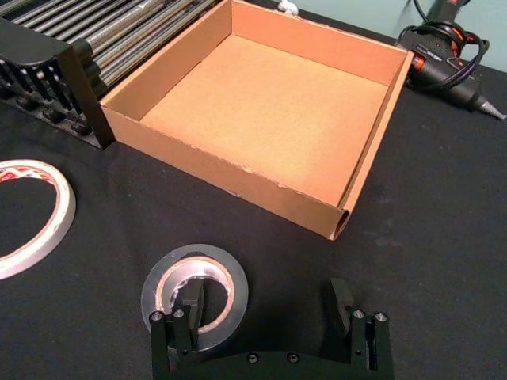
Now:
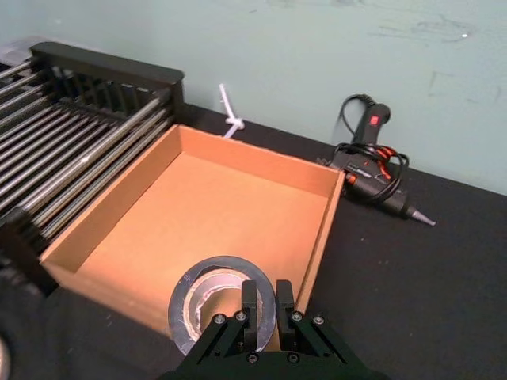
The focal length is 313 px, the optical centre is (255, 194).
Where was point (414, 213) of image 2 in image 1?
[484, 104]
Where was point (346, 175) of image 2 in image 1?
[414, 58]
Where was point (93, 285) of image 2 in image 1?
[154, 129]
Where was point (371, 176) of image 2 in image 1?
[442, 59]
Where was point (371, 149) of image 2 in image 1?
[446, 28]
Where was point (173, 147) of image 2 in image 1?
[225, 24]
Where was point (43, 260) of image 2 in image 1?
[104, 104]
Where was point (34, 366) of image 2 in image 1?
[99, 202]
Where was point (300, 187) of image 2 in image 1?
[359, 72]
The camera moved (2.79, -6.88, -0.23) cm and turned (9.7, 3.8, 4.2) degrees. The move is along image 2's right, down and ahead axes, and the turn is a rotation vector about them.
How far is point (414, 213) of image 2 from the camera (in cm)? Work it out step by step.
Same point in image 1: (484, 104)
Lens distortion: small
With the camera's turn undone = (484, 104) rotated by (-9.7, -3.8, -4.2) degrees = (441, 147)
Disparity in y = 147 − 213 = -66 px
Pixels from centre = 147 − 194 = -47 px
Depth = (focal length × move down − pixels from centre × move ahead) ÷ disparity = (313 × (-6.88) − (-47) × (-0.23)) ÷ (-66) = (-2153.44 − 10.81) ÷ (-66) = -2164.25 ÷ (-66) = 32.8 cm
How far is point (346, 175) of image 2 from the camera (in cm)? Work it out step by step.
Same point in image 1: (414, 58)
Lens distortion: small
With the camera's turn undone = (414, 58) rotated by (-9.7, -3.8, -4.2) degrees = (373, 111)
Disparity in y = 111 − 175 = -64 px
Pixels from centre = 111 − 194 = -83 px
Depth = (focal length × move down − pixels from centre × move ahead) ÷ disparity = (313 × (-6.88) − (-83) × (-0.23)) ÷ (-64) = (-2153.44 − 19.09) ÷ (-64) = -2172.53 ÷ (-64) = 33.9 cm
